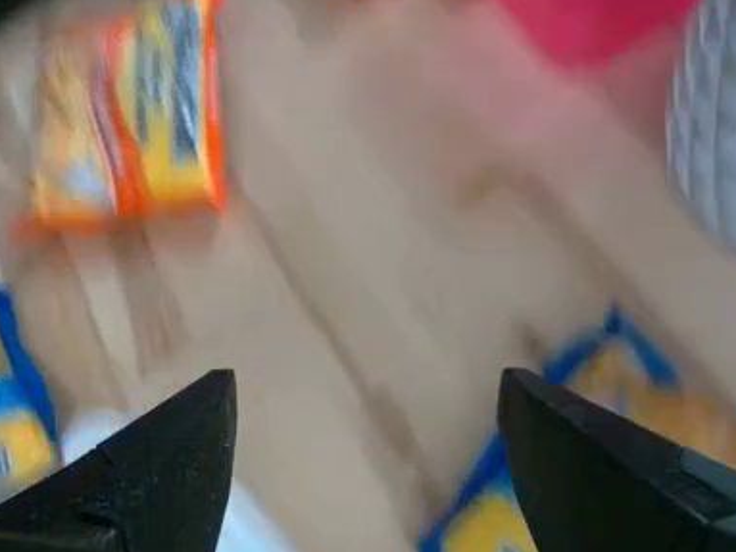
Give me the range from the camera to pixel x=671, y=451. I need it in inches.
Its depth is about 3.0 inches.
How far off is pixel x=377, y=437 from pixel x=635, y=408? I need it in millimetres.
Close to 99 millimetres.
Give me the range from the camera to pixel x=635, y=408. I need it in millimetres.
Around 219 millimetres.
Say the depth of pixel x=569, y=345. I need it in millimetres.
Close to 259 millimetres.
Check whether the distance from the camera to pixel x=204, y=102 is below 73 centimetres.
Yes
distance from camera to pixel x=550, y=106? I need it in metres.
About 0.301 metres.
